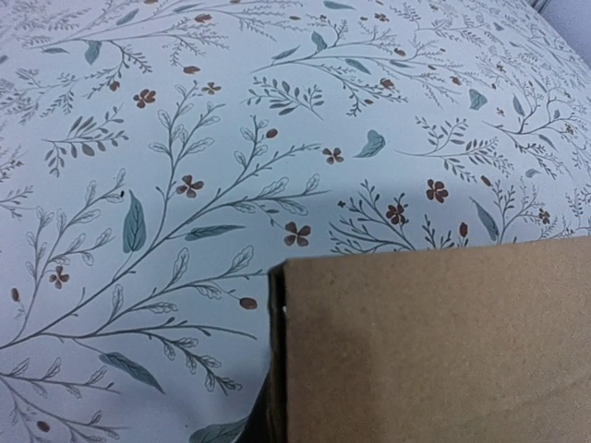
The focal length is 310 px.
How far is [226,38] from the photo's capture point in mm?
218

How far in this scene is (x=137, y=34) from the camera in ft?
0.698

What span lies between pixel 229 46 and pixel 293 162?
0.117 meters

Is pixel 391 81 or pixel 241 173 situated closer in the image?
pixel 241 173

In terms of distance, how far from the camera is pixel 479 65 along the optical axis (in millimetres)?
257

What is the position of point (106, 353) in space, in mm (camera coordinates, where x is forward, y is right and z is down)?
(121, -88, 64)

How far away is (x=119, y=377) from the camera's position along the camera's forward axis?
0.118 m

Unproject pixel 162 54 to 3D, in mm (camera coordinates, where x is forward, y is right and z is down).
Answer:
(204, -99, -123)

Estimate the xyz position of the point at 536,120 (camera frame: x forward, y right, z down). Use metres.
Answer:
(0.237, 0.241, -0.096)

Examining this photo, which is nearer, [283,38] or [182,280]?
[182,280]

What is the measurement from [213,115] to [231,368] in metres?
0.143

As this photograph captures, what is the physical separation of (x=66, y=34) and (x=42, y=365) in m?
0.281

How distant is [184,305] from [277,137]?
10.8 cm

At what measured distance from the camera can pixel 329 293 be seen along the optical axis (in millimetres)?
53

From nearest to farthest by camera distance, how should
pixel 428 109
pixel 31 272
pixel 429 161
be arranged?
1. pixel 31 272
2. pixel 429 161
3. pixel 428 109

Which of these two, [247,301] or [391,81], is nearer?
[247,301]

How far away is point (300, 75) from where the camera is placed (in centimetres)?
20.8

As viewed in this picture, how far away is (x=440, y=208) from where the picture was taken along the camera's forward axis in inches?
6.95

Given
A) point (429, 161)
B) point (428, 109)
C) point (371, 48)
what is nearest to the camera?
point (429, 161)

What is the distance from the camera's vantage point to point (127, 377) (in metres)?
0.119

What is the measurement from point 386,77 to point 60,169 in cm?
23.7

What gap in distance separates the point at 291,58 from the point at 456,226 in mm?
165

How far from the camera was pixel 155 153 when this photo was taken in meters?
0.168
